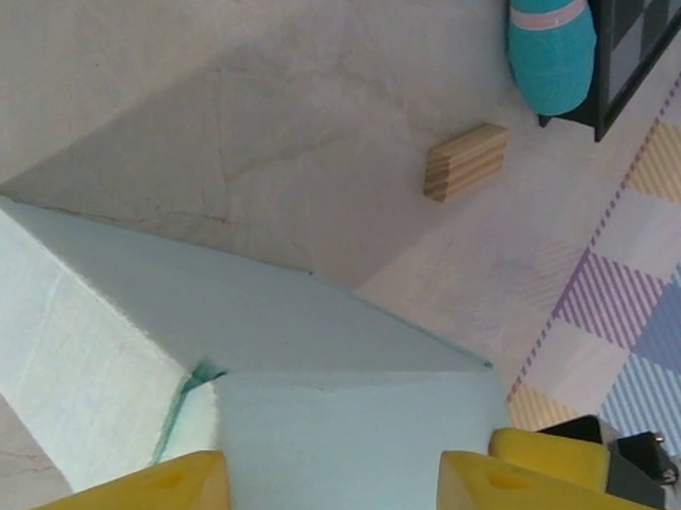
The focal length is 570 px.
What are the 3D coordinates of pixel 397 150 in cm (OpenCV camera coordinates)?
(2.9, -5.3, 29.5)

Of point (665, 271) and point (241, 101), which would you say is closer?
point (241, 101)

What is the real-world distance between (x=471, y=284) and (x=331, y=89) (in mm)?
233

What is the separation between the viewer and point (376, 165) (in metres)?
0.287

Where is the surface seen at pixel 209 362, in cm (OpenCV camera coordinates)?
(-2.5, 2.0, 10.8)

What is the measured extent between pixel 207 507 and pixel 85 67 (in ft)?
0.449

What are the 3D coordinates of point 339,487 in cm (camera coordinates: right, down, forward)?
(0.0, 5.0, 12.2)

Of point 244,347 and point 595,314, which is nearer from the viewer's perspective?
point 244,347

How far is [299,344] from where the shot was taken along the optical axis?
0.466 feet

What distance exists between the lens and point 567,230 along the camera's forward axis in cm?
54.8

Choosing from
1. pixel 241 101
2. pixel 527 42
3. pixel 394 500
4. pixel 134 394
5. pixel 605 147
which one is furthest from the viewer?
pixel 605 147

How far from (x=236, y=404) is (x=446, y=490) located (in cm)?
4.0

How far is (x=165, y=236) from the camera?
0.209m

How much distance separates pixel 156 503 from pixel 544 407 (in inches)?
26.19

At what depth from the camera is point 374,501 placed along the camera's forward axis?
13.1cm

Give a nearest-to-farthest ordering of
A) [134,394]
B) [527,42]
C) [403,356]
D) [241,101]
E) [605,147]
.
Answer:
[134,394] → [403,356] → [241,101] → [527,42] → [605,147]

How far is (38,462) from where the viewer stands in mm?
206

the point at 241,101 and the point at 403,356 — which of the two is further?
the point at 241,101

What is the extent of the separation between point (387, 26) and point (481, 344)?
1.047 ft

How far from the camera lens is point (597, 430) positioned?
26.8 cm

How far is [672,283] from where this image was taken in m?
0.636

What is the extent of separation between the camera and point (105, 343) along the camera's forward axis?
11.8 cm
